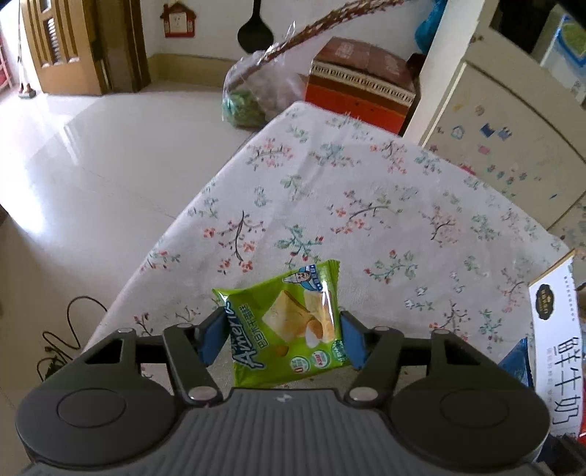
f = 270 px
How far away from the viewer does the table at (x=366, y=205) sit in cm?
24.3
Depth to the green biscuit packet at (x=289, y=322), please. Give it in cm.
13.6
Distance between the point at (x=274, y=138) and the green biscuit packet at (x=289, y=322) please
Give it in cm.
21.7
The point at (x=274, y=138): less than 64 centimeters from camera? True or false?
true
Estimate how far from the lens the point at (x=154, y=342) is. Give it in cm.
8.5
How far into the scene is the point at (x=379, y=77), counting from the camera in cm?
40.1
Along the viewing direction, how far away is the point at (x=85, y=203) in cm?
54.1
